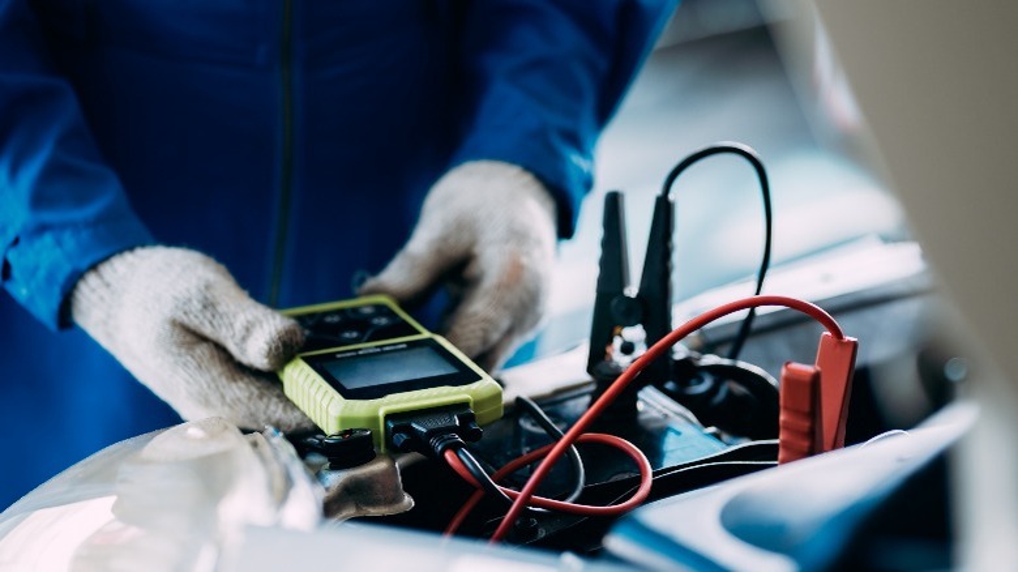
- For a two-finger grasp, how wide is the red cable at (634, 371)?
- That'd be about 0.5cm.
- Not the length, the width: how wide is the battery tester?
- Looks like 8.5cm.
- The white knit glove at (191, 336) less wide than 4cm?
- No.
